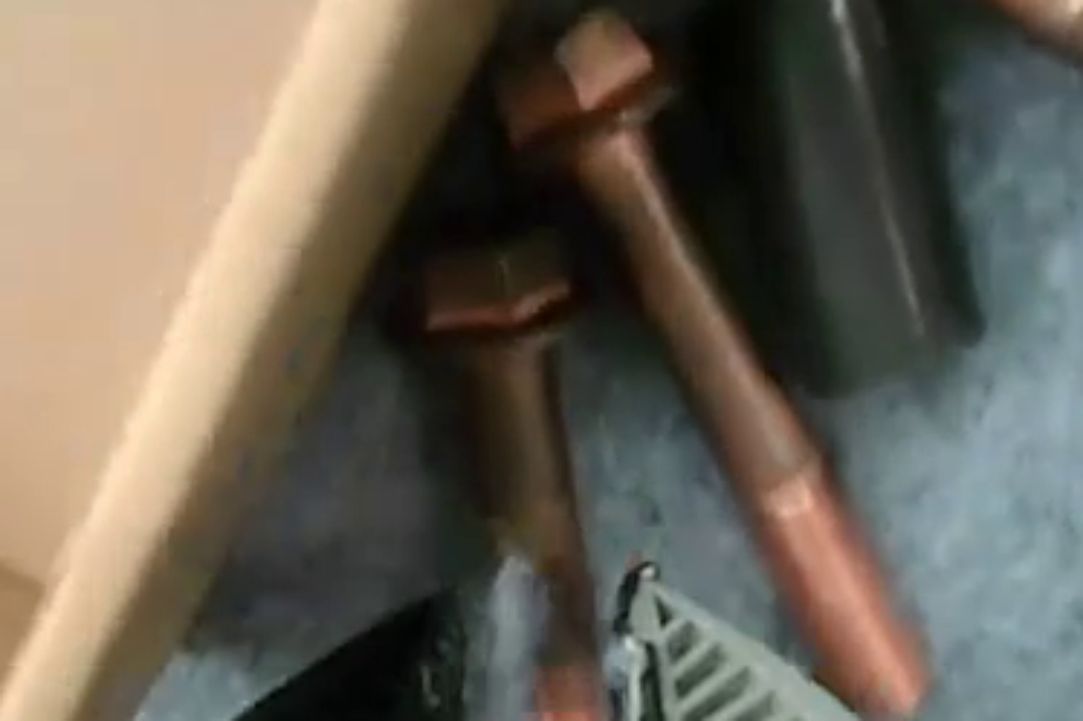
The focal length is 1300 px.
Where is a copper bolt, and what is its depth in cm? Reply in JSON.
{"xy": [580, 102], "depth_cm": 11.1}
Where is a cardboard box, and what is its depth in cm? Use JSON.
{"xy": [41, 59], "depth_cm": 12.7}
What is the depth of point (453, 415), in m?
0.135
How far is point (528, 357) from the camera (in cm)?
12.4
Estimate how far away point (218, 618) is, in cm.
14.5
